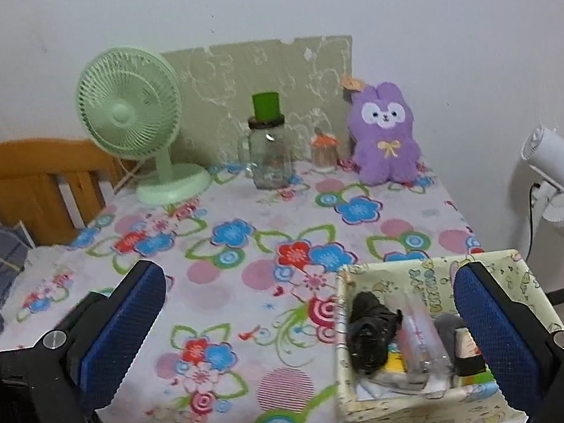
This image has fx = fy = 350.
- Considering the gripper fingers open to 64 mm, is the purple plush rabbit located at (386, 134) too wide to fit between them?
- Yes
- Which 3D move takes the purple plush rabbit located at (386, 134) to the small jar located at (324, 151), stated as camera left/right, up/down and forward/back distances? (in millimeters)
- 119 mm left, 32 mm down, 53 mm forward
